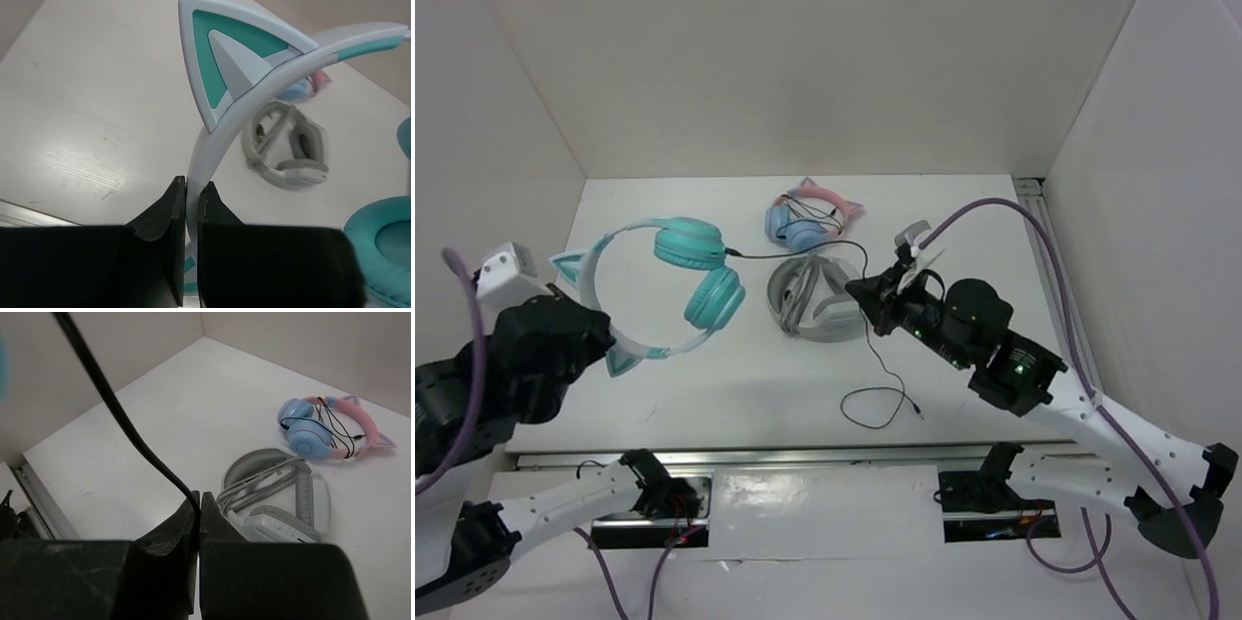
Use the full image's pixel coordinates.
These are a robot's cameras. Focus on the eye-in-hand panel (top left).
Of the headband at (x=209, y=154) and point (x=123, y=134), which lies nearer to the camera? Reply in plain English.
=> Looking at the headband at (x=209, y=154) and point (x=123, y=134), what sits nearer the lens is the headband at (x=209, y=154).
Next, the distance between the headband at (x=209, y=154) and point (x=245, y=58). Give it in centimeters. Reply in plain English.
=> The headband at (x=209, y=154) and point (x=245, y=58) sit about 4.4 cm from each other.
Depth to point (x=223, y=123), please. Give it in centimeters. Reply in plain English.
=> From the lens, point (x=223, y=123) is about 11.3 cm away.
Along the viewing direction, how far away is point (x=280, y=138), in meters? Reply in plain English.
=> Looking through the camera, point (x=280, y=138) is about 0.642 m away.
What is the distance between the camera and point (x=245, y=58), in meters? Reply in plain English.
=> Point (x=245, y=58) sits 0.103 m from the camera.
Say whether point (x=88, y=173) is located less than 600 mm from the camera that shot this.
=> yes
